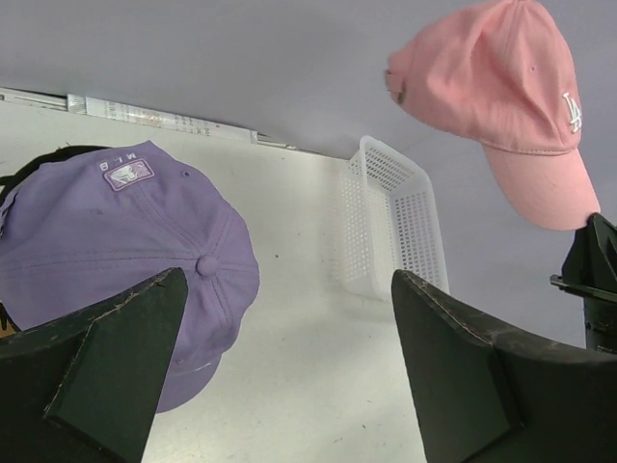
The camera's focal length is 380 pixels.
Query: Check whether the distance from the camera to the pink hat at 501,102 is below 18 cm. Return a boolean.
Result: false
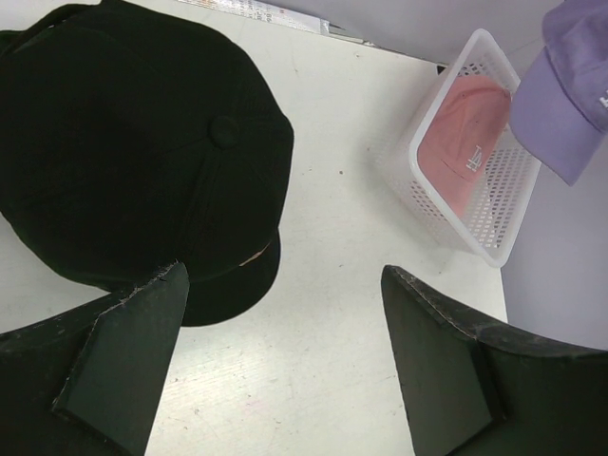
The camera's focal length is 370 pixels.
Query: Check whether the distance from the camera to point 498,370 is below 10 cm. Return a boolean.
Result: true
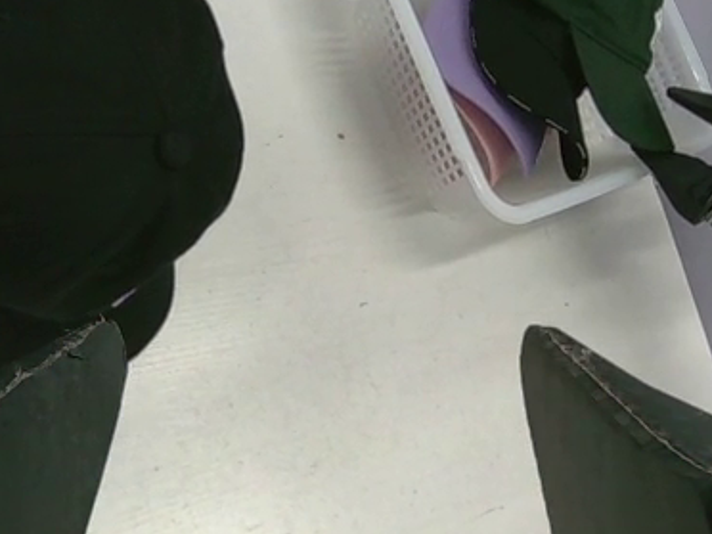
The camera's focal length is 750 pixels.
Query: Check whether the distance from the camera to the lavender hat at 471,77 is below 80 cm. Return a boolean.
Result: true
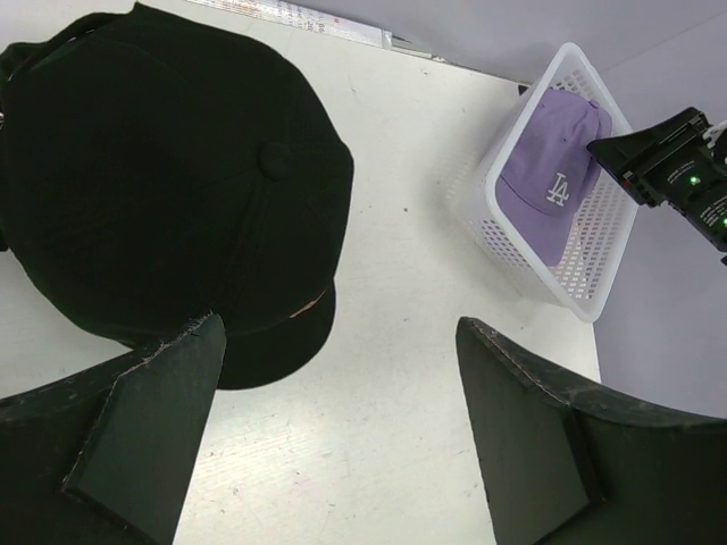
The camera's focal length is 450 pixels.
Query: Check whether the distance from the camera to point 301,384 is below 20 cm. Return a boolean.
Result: false
